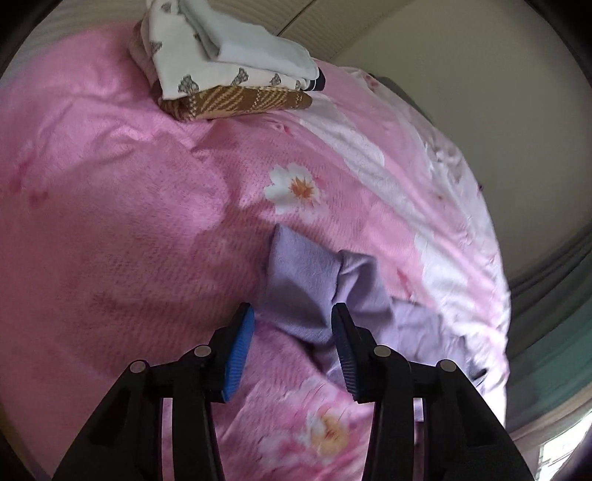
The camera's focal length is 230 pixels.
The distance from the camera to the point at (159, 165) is 127 mm.
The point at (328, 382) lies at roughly 119 mm from the camera.
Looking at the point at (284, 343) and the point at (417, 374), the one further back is the point at (284, 343).
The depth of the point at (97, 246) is 79 mm.
